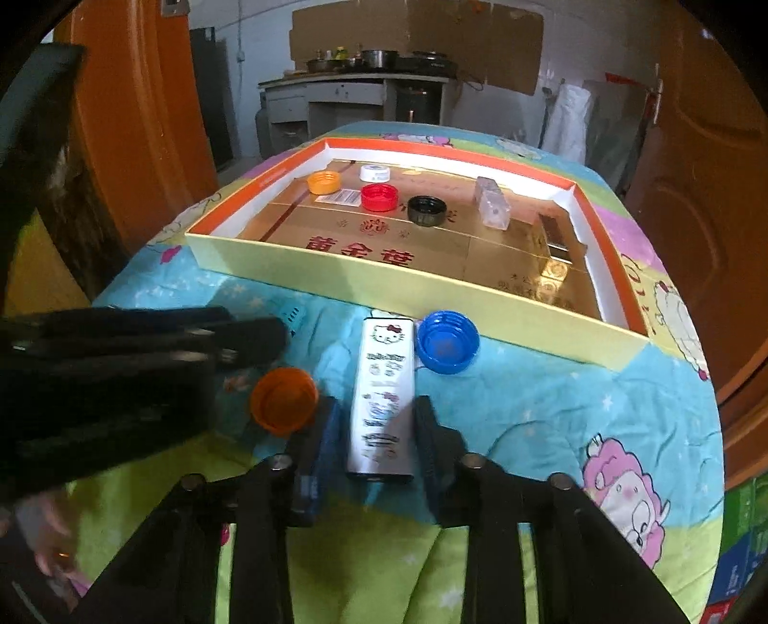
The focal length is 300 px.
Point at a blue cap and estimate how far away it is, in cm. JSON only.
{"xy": [446, 339], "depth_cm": 14.2}
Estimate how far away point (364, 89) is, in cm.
124.0
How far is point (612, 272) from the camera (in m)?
0.161
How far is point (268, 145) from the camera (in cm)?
185.0
